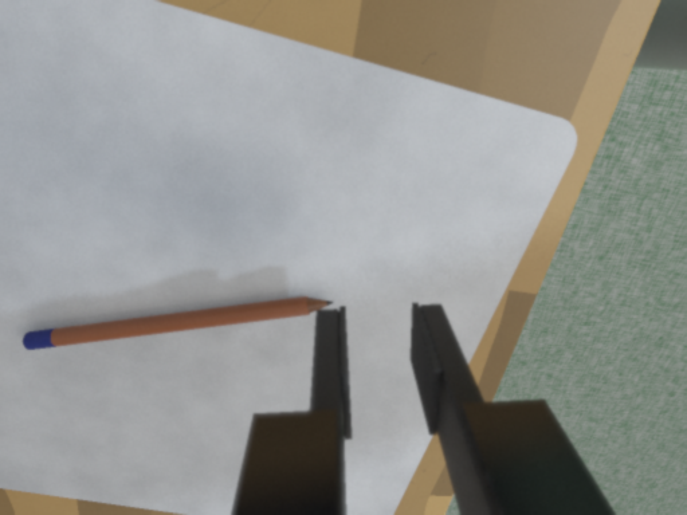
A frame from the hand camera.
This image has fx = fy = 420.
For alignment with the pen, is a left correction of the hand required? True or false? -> true
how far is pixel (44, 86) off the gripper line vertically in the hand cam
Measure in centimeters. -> up 6.7
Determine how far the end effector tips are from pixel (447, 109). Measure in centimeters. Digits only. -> 8.8
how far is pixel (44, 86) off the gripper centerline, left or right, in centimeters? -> left 11.7
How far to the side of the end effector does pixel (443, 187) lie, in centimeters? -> right 3.1
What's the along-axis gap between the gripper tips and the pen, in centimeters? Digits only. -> 5.3
